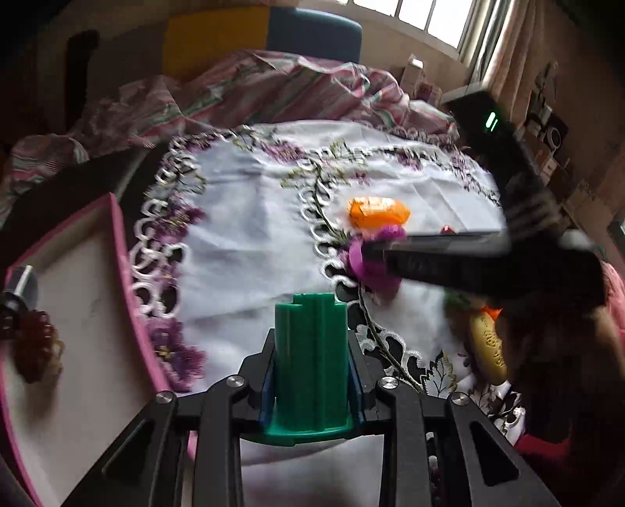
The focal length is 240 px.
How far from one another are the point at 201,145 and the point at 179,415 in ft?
1.251

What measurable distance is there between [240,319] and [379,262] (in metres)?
0.121

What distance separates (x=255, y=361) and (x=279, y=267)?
12.8cm

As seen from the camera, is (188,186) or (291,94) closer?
(188,186)

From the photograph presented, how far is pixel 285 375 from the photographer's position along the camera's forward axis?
8.2 centimetres

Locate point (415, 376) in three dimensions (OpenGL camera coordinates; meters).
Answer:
(0.085, -0.084, -0.169)

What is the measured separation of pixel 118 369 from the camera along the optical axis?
125 millimetres

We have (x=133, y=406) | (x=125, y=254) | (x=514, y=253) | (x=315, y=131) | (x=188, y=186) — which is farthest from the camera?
(x=315, y=131)

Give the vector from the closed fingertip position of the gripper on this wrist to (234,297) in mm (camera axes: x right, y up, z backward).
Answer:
(-61, 15, -54)

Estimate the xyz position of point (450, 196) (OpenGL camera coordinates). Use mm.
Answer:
(248, 135, -357)

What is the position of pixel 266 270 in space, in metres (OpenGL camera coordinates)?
(-0.038, 0.002, -0.206)

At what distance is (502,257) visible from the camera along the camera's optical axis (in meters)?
0.073

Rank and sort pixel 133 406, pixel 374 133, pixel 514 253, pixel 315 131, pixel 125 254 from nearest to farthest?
pixel 514 253, pixel 133 406, pixel 125 254, pixel 315 131, pixel 374 133

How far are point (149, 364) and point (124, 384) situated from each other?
0.050 metres

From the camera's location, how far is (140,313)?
15.5cm

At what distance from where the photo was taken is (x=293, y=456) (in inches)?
4.69

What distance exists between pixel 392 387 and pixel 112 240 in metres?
0.272

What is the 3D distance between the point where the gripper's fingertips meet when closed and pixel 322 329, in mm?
49

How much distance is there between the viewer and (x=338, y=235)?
0.817 ft

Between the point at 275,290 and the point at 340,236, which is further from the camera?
the point at 340,236

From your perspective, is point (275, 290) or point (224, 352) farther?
point (275, 290)

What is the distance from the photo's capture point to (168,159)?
285mm

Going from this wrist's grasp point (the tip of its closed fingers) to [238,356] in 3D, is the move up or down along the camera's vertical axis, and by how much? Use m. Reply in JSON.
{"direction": "down", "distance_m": 0.024}

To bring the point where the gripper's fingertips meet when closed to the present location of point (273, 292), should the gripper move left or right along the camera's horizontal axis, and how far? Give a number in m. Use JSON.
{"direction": "left", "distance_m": 0.030}

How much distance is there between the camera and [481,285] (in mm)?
82

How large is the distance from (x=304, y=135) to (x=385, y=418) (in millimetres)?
428

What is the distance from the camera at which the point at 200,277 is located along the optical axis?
0.187 metres
